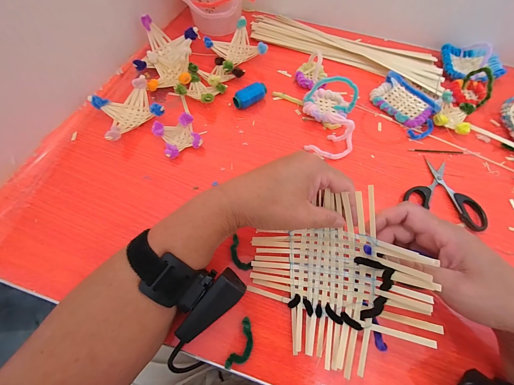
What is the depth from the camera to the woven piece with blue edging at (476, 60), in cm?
40.0
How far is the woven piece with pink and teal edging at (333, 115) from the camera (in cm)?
33.3
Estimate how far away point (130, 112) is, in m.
0.321
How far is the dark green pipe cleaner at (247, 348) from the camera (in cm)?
22.8
